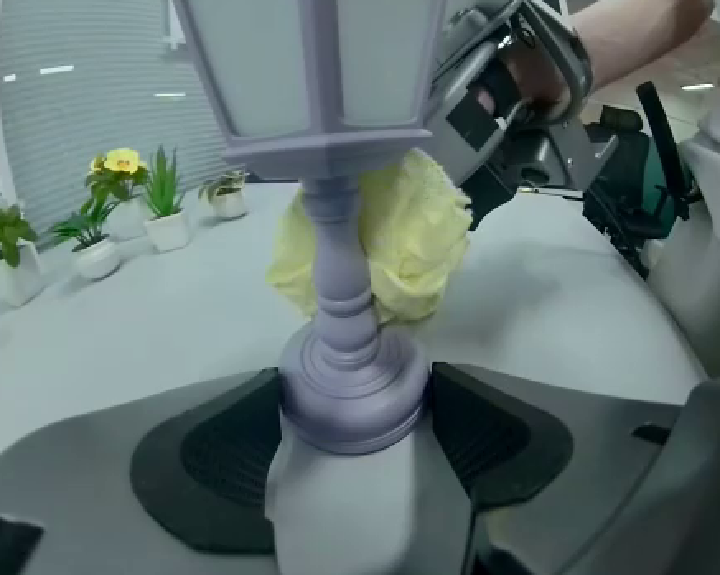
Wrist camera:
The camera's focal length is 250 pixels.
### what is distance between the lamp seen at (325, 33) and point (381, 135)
0.023m

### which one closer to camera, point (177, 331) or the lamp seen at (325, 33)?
the lamp seen at (325, 33)

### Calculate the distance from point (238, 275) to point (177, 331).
0.079m

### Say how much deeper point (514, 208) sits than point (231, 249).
0.053m

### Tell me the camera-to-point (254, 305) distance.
0.183m

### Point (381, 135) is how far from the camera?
0.045m

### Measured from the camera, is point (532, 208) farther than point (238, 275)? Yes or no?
yes

